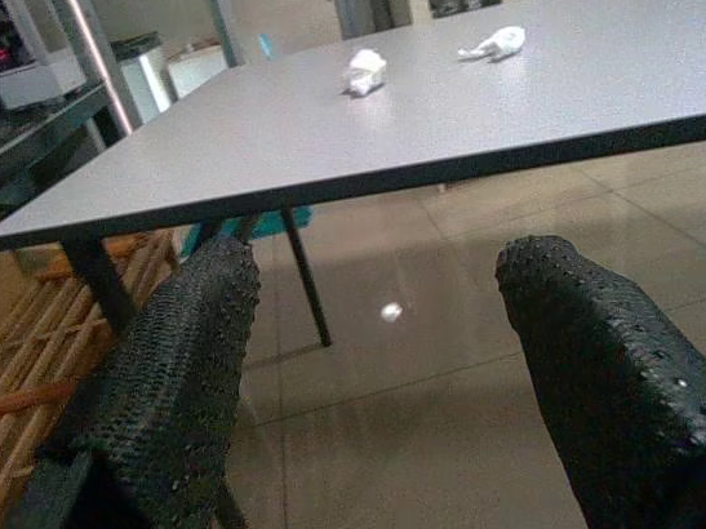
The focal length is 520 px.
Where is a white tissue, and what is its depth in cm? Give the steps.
Pixel: (505, 44)
Opposite edges: (471, 58), (525, 32)
Size in the image = sqrt((525 - 471)^2 + (58 - 32)^2) = 60 px
Real size ≈ 6.5 cm
Depth = focal length * real size / size in the image = 520 * 6.5 / 60 = 56.3 cm
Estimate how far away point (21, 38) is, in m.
1.29
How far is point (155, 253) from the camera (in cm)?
90.9
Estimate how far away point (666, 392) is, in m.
0.06
